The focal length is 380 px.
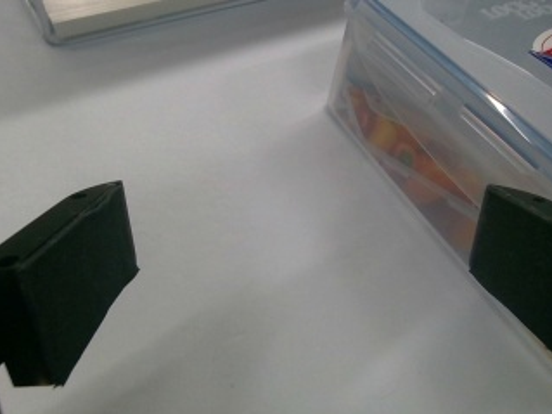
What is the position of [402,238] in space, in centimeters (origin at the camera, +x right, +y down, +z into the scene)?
(5.7, 1.4, 17.0)

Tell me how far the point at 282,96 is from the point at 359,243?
99 mm

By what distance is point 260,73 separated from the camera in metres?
0.22

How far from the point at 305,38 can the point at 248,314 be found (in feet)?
0.62

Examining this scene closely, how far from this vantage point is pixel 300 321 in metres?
0.14

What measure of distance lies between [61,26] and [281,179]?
152 millimetres

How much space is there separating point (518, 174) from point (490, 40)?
0.180 feet

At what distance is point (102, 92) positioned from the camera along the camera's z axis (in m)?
0.20

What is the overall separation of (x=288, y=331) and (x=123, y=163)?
10.5 centimetres

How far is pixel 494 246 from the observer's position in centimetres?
9.0

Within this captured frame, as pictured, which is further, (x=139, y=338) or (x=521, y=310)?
(x=139, y=338)

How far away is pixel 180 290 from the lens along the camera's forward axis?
14.2 cm

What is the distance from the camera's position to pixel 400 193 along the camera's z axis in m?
0.18

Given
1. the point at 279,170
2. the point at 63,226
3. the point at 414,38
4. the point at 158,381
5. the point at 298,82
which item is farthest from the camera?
the point at 298,82

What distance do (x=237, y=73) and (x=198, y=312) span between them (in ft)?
0.47

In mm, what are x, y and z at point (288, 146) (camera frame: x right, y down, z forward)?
(6, -31, 192)

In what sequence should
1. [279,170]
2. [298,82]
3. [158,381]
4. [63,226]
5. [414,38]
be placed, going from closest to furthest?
1. [63,226]
2. [158,381]
3. [414,38]
4. [279,170]
5. [298,82]

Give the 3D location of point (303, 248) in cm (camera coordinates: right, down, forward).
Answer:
(1.2, 1.8, 15.9)

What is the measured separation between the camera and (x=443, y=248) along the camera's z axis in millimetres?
169

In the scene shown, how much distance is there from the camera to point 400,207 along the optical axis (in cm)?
18.0

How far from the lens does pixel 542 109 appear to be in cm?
12.9

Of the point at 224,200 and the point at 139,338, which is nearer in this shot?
the point at 139,338

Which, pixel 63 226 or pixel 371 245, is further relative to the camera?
pixel 371 245
